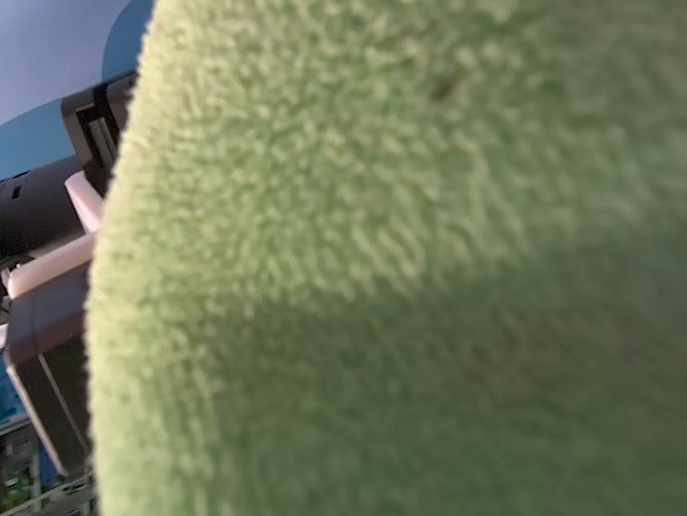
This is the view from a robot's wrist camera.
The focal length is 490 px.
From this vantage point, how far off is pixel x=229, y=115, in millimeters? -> 54 mm.
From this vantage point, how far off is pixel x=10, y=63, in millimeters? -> 589 mm.
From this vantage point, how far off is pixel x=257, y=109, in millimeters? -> 53 mm.
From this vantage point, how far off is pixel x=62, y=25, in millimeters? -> 611 mm.
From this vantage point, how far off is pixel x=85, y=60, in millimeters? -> 660 mm.
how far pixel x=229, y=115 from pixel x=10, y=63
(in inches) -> 29.3 in.
